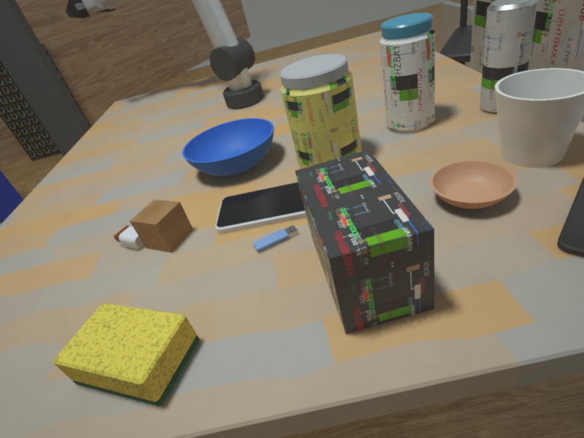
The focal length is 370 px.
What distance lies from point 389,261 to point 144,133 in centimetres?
69.8

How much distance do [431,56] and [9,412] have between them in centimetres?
56.7

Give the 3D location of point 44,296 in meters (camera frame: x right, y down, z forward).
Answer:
(-0.274, 0.085, 0.410)

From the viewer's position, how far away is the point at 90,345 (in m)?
0.29

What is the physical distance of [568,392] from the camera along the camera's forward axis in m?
0.81

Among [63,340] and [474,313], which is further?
[63,340]

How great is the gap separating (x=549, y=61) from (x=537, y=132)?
60.9 cm

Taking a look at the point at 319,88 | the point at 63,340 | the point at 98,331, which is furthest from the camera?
the point at 319,88

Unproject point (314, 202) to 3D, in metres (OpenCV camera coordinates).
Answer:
(0.018, -0.013, 0.290)

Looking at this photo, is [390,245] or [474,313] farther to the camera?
[474,313]

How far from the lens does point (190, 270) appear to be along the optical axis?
388 millimetres

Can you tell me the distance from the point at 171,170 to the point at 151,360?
0.40m

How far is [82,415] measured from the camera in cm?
28.0

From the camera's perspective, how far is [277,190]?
0.46 metres

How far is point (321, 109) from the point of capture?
0.42 m

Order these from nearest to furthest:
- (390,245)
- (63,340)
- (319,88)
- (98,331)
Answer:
(390,245), (98,331), (63,340), (319,88)

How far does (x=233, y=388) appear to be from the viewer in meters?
0.27

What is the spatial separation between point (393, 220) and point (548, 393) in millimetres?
845

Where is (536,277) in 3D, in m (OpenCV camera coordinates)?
(0.190, 0.045, 0.287)

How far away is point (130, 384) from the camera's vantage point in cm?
25.8

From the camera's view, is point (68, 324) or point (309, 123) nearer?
point (68, 324)

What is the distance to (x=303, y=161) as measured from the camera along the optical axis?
1.580ft

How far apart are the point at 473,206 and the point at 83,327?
1.182 ft
